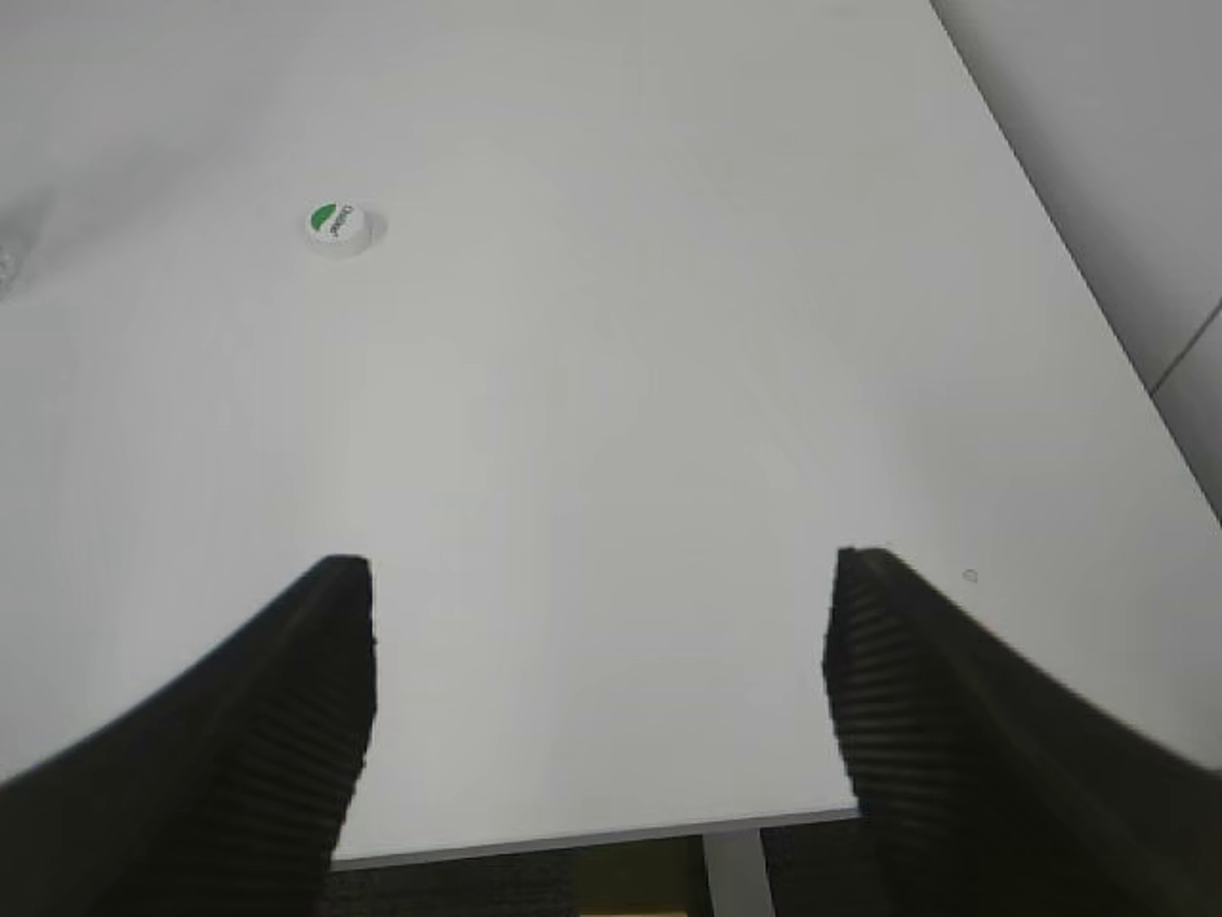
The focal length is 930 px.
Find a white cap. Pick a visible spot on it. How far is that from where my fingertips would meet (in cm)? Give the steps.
Where the fingertips would meet: at (606, 620), depth ≈ 12.1 cm
White cap: at (337, 228), depth ≈ 43.0 cm
Ahead = object depth - fingertip depth = 43.0 - 12.1 = 30.9 cm
Right of the fingertips ≈ -12.6 cm
Down from the fingertips ≈ -11.5 cm
Straight-line distance = sqrt(ahead^2 + right^2 + down^2) = sqrt(30.9^2 + (-12.6)^2 + (-11.5)^2) = 35.3 cm
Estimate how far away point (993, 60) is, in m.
0.55
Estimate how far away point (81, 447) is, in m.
0.36
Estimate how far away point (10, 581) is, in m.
0.33
